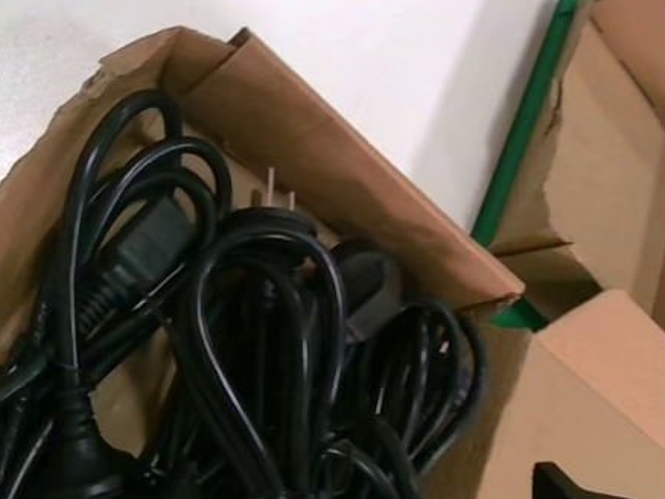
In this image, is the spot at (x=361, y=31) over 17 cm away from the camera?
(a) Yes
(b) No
a

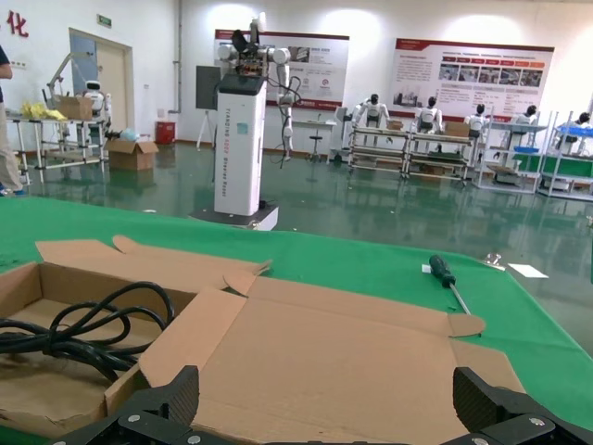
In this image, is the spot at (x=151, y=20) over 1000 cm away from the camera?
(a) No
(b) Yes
a

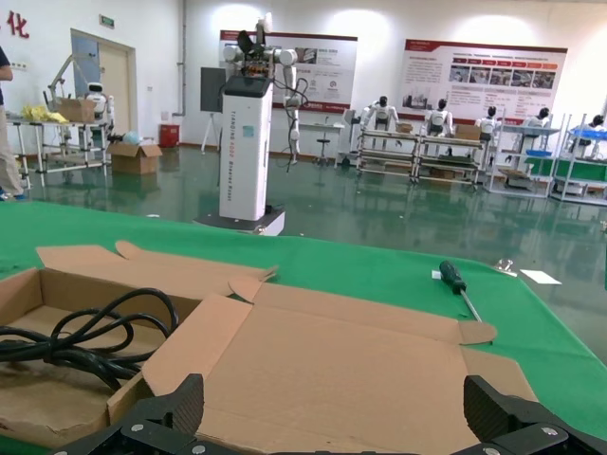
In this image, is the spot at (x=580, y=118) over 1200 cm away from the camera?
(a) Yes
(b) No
b

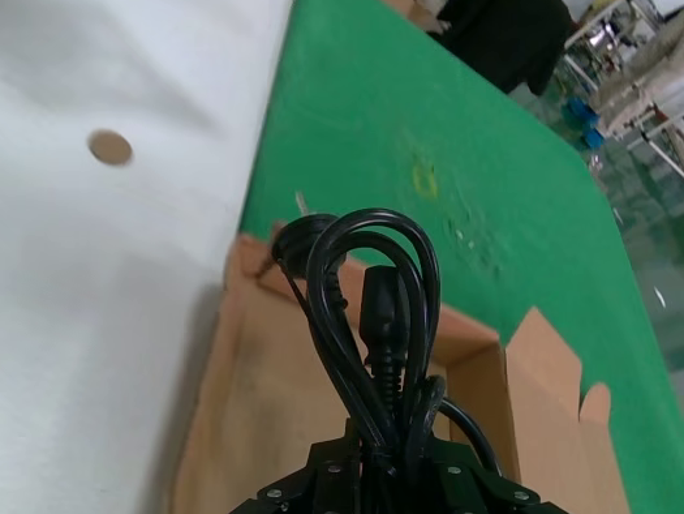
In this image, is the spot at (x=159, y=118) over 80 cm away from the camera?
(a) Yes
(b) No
b

